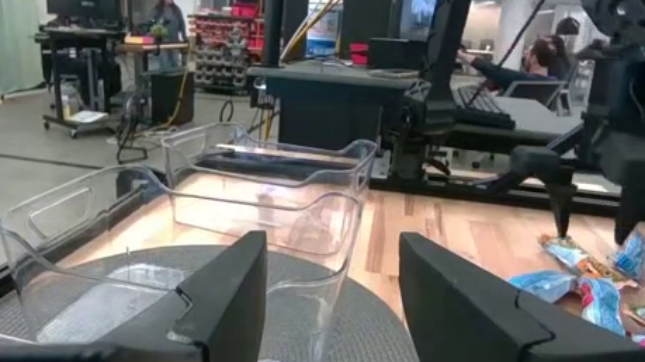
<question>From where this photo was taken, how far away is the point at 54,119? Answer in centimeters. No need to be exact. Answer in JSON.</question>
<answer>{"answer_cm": 354}</answer>
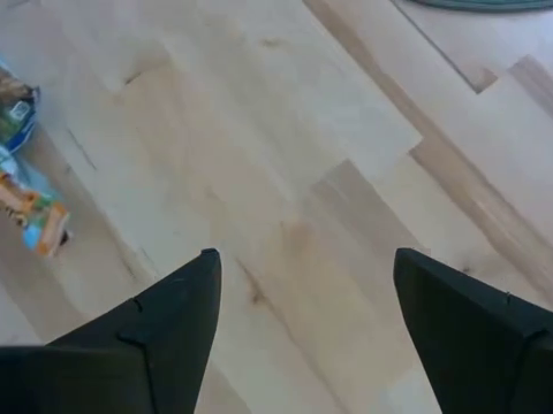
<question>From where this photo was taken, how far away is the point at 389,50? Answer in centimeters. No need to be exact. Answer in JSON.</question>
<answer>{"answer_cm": 23}</answer>
